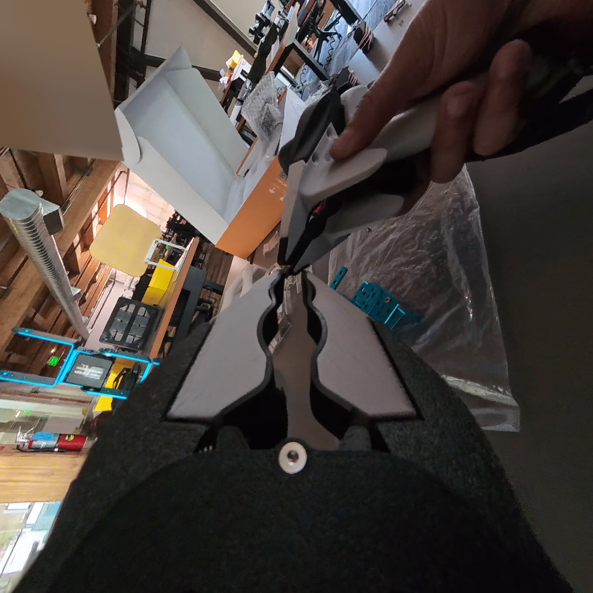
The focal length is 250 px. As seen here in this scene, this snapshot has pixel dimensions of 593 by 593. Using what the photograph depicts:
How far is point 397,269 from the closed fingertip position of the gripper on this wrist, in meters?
0.14

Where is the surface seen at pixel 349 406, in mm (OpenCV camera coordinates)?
(14, 29, 66)

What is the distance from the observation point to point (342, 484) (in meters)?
0.05

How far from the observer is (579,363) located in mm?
129

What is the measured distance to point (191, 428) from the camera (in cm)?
6.0

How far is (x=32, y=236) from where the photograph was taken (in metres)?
3.79

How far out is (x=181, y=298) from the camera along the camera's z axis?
1358mm

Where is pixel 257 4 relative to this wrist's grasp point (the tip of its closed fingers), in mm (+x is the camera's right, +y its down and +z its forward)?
(-703, -5232, 4321)

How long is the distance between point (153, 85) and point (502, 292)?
2.507ft

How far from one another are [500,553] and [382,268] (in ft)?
0.79

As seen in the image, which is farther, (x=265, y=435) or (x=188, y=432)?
(x=265, y=435)

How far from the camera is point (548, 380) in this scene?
0.14 metres

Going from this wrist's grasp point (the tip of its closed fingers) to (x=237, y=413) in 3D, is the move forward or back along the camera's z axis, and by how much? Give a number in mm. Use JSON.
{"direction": "back", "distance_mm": 87}

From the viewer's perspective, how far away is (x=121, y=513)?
0.04 meters

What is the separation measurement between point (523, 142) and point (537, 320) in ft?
0.34

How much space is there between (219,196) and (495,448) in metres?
0.73

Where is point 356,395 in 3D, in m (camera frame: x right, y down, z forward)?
(0.016, 0.027, 0.068)

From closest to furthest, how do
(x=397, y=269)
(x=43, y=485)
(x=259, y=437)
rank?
(x=397, y=269) → (x=259, y=437) → (x=43, y=485)

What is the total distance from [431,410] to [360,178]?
0.11 meters

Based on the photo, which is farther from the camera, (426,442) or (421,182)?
(421,182)

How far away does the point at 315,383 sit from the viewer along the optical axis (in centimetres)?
7.2

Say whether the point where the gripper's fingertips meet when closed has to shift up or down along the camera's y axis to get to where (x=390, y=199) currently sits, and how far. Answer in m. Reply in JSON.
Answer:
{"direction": "up", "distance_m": 0.045}

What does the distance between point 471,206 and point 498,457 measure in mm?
182

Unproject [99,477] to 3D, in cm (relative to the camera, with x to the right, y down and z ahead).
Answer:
(-4.1, 3.8, 5.2)

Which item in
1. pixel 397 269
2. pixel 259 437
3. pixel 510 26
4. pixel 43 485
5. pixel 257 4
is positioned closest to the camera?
pixel 510 26

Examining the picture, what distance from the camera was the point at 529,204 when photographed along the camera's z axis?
0.571 ft

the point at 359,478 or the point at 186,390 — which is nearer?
the point at 359,478
